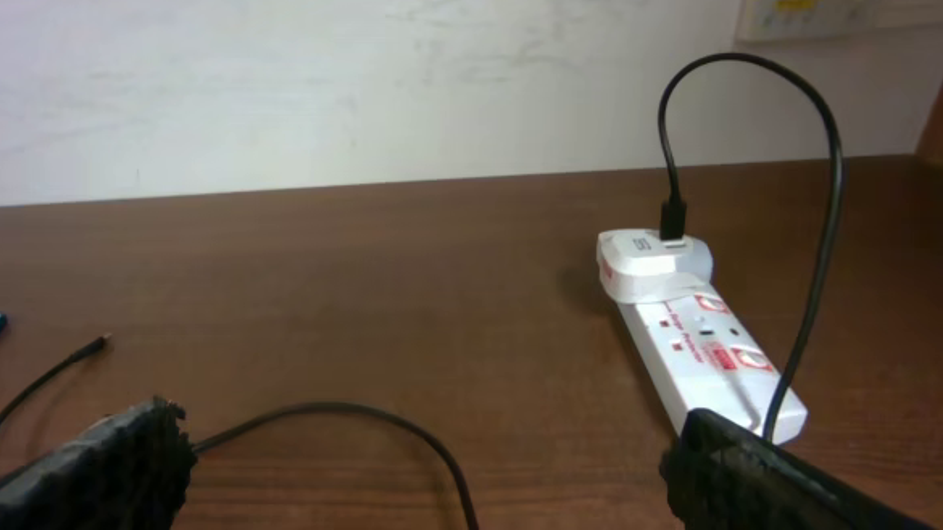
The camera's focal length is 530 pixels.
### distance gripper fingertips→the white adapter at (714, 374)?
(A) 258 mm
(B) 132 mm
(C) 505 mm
(A) 258 mm

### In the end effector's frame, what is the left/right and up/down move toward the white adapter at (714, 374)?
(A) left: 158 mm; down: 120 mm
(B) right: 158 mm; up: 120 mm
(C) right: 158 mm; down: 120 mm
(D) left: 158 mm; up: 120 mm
(C) right: 158 mm; down: 120 mm

